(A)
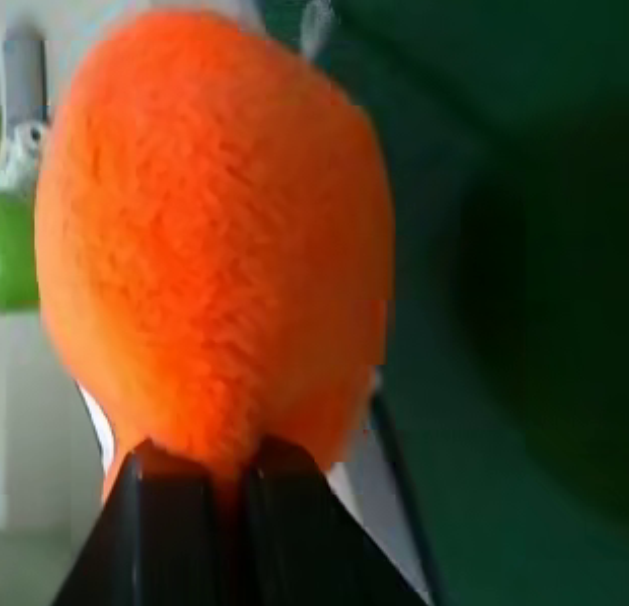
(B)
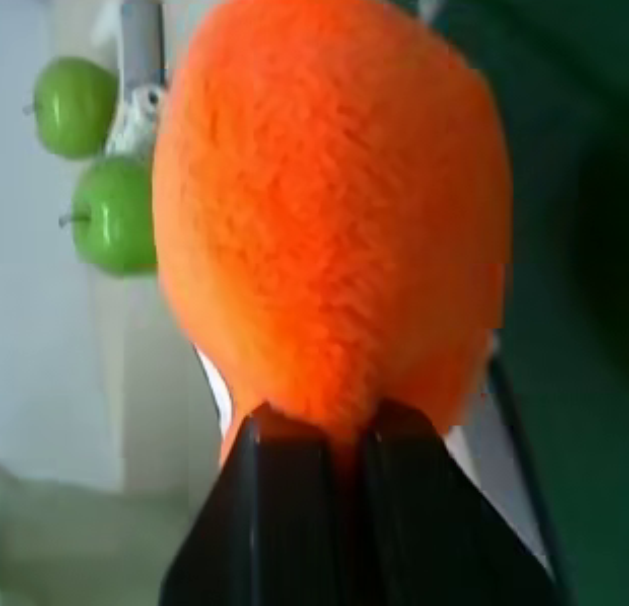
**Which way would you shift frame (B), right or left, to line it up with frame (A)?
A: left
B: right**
A

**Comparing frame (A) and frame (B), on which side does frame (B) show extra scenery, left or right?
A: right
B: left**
B

